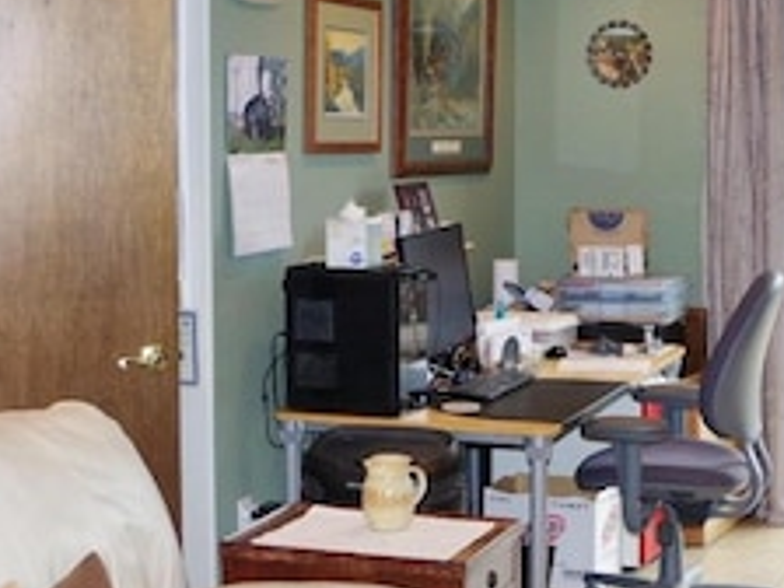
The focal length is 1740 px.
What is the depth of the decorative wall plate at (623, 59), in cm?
675.8
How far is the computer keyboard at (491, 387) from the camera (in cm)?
504.5
